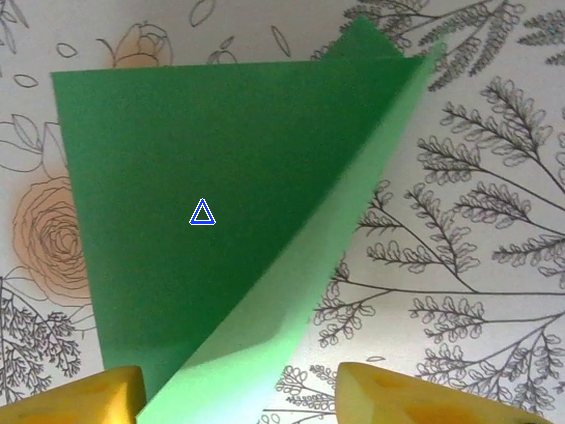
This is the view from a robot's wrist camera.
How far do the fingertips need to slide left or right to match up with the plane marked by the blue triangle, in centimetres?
Left: 1.0 cm.
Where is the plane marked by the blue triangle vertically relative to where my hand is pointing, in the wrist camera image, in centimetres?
Up: 3.2 cm.
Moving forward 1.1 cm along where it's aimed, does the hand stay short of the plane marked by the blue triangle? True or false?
True.
